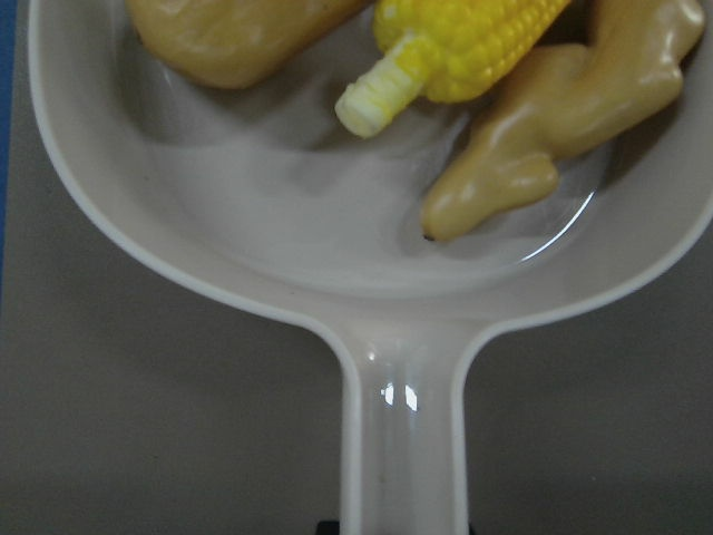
In this image, the depth of the spot at pixel (204, 258) is roughly 7.1 in.
The spot at pixel (90, 19) is at a depth of 6.9 in.
The spot at pixel (322, 376) and the spot at pixel (577, 427) sit about 4.4 in from each other.
The depth at the spot at pixel (16, 340) is 7.9 in.
